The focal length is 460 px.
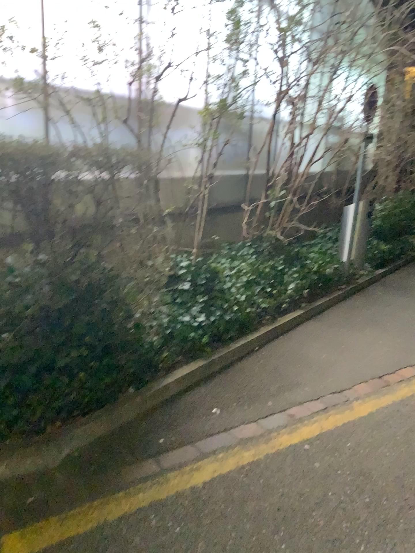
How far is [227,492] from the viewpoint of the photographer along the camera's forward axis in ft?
6.93

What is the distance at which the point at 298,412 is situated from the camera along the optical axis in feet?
9.27

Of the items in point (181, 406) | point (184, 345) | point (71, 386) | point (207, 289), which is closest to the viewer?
point (71, 386)

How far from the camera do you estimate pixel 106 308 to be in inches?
97.6

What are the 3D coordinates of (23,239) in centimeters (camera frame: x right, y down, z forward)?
(-82, -14, 206)

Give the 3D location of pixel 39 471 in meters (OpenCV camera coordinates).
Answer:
(-0.78, 0.94, 2.15)

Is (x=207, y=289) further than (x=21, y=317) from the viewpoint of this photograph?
Yes

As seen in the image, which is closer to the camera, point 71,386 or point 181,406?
point 71,386

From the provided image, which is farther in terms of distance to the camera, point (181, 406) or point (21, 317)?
point (181, 406)

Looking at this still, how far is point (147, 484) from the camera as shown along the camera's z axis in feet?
6.97

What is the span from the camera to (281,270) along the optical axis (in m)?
4.68

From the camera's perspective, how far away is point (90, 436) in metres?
2.40

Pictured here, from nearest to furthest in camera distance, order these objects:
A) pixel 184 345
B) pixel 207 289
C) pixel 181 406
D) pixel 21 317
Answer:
pixel 21 317, pixel 181 406, pixel 184 345, pixel 207 289

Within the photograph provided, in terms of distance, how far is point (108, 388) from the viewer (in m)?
2.62

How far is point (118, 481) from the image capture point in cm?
213

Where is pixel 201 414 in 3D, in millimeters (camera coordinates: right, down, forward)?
(-33, 851, 2709)

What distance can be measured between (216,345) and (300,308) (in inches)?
49.8

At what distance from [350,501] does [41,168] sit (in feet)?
6.72

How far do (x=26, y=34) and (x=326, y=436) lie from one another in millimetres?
3053

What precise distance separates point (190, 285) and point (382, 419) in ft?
5.46

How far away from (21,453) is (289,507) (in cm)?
127

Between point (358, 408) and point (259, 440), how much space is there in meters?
0.79

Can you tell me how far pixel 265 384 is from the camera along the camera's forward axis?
3113 mm
